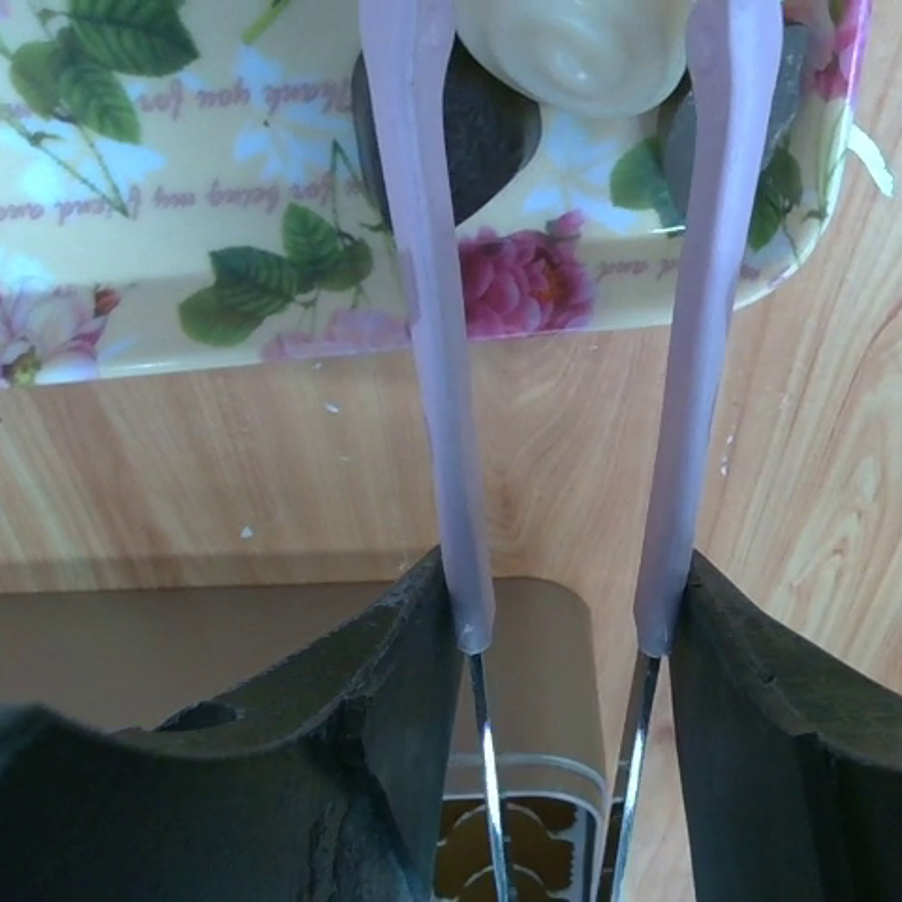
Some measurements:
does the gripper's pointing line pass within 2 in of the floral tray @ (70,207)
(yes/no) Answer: No.
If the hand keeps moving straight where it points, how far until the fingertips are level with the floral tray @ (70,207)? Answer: 1.6 in.
